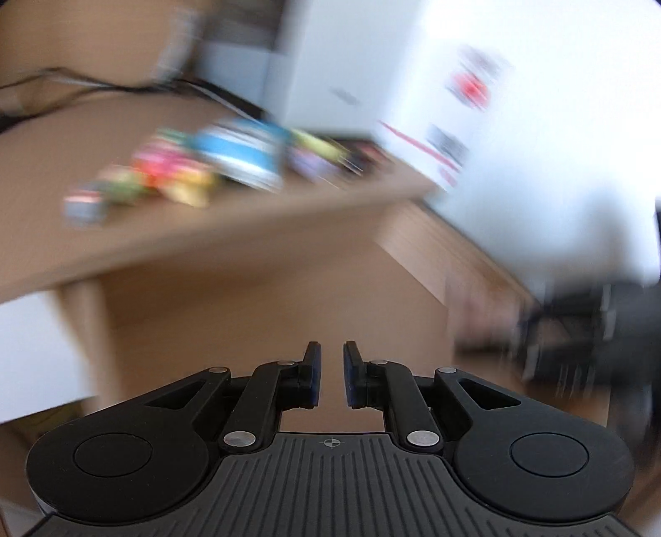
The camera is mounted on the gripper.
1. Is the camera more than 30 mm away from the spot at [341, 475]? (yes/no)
Yes.
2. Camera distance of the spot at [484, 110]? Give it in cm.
32.7 cm.
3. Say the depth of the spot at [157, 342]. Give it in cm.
24.1 cm.
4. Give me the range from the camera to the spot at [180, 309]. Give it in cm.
27.5 cm.
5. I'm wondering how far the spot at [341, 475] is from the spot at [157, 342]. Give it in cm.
25.0 cm.
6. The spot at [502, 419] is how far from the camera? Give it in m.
0.061 m.
